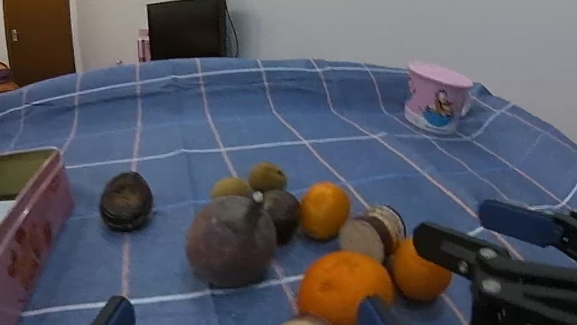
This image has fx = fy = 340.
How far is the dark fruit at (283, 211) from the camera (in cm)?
22.2
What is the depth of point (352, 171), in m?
0.297
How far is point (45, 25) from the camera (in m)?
3.166
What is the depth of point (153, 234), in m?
0.220
